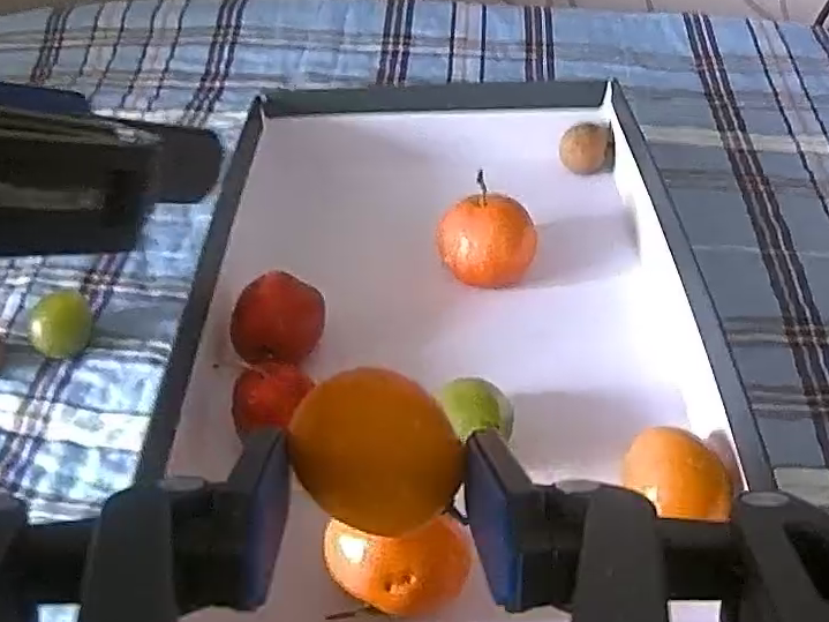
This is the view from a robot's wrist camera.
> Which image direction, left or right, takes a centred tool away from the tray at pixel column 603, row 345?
left
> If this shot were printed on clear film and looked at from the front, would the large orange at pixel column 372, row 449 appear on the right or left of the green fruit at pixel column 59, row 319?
right
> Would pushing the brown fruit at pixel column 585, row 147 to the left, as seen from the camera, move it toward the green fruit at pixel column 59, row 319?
yes
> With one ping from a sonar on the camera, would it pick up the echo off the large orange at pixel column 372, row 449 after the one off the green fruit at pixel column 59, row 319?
no
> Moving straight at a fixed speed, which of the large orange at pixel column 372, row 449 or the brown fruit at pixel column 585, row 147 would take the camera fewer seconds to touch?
the large orange
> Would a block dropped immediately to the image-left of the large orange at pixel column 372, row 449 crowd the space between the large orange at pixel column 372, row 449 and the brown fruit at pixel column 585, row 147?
no
